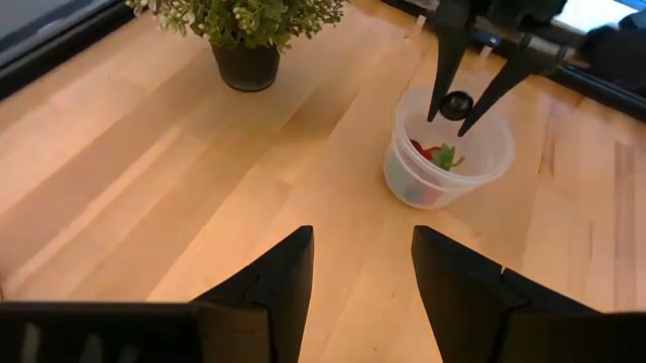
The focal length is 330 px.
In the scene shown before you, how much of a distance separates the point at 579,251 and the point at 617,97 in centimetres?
26.5

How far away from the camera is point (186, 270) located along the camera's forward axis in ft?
0.873

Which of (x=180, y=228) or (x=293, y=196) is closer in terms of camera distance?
(x=180, y=228)

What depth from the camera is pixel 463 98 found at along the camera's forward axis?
0.266 metres

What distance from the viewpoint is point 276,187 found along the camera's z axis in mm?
320

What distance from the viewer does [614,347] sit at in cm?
3.5

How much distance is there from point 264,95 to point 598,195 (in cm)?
42.1

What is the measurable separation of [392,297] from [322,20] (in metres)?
0.243

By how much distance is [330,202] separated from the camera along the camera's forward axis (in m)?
0.323

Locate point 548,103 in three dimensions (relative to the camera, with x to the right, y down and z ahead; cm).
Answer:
(32.1, -11.8, 46.7)

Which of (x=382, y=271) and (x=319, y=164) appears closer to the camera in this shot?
(x=382, y=271)

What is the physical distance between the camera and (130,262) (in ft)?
0.857

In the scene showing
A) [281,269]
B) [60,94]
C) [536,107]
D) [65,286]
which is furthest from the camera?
[536,107]

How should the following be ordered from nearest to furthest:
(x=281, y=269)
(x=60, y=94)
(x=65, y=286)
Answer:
1. (x=281, y=269)
2. (x=65, y=286)
3. (x=60, y=94)

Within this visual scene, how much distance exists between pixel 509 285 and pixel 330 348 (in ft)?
0.736

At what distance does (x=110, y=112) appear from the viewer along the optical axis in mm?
326

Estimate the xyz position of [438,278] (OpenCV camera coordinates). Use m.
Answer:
(0.027, 0.023, 0.079)

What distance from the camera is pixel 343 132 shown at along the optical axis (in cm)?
37.0

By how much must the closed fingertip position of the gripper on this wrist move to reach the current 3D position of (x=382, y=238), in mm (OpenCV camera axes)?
(44, 32, 204)

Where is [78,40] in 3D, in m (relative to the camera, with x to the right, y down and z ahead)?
(-0.272, -0.158, 0.354)

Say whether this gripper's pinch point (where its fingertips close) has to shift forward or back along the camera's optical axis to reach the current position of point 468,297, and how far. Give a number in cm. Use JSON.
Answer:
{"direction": "back", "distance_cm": 4.4}

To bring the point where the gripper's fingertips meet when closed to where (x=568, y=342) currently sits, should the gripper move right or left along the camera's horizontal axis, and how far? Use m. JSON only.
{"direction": "right", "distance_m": 0.021}

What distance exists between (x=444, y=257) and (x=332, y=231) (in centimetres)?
23.2

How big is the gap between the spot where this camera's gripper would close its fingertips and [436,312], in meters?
0.036

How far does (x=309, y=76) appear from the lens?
0.404 metres

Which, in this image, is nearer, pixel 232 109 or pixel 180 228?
pixel 180 228

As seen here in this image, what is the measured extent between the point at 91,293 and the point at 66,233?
0.057 metres
